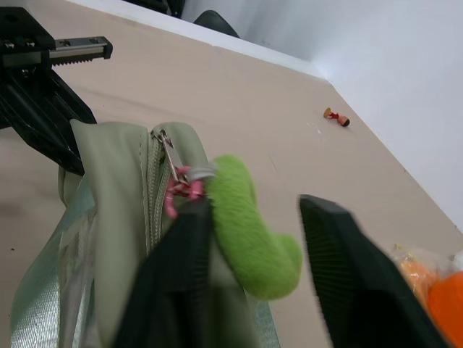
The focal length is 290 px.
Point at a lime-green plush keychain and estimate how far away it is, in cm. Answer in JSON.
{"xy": [250, 231], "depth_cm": 9.3}
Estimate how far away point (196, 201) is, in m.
0.096
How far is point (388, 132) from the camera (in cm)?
67.8
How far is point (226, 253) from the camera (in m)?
0.093
